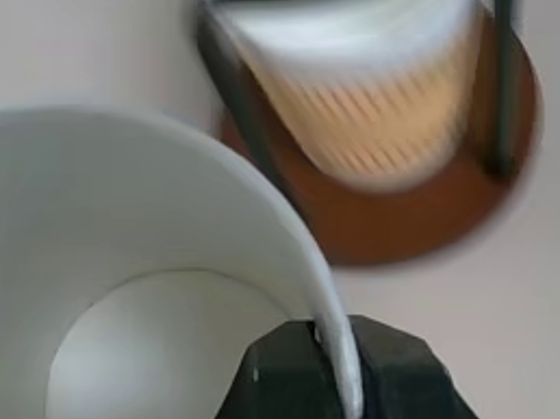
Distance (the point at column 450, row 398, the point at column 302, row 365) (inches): 0.5
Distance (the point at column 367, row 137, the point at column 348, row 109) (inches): 0.7
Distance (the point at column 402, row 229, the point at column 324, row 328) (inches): 7.8
